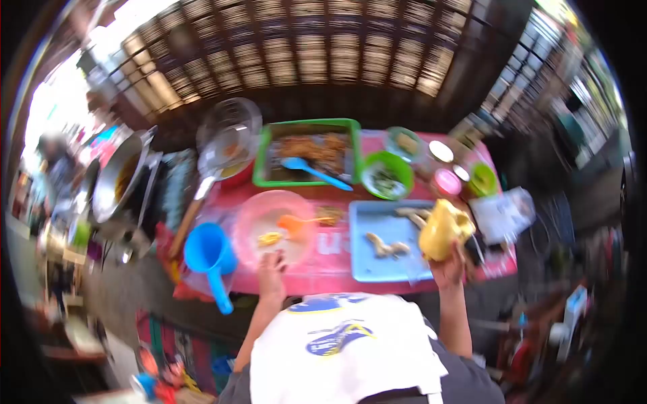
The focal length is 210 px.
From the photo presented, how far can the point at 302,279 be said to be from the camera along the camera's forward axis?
55.5 cm

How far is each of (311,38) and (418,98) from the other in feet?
2.177

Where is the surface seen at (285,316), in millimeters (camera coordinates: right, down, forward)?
(-51, 161, 263)

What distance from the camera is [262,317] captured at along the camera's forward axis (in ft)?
1.175

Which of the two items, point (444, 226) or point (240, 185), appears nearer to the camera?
point (444, 226)

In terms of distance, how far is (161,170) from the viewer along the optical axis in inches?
26.56

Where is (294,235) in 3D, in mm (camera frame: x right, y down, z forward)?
(-78, 87, 582)

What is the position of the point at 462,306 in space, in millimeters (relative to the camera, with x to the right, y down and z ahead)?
(269, 195, 292)

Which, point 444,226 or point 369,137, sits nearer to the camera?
point 444,226

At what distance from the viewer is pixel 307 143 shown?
2.409 ft

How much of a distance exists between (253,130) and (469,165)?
0.804 meters

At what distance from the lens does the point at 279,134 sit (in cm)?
74.5

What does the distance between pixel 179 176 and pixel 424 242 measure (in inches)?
36.40

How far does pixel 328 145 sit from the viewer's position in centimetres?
73.1

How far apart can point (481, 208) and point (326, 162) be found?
1.866ft

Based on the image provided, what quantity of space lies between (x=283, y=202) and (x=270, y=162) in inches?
8.50

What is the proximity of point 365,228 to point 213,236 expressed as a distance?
0.437 m

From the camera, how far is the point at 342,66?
2.892 feet

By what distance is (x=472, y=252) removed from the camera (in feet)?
1.679

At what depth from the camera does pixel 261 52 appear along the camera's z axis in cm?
78.2
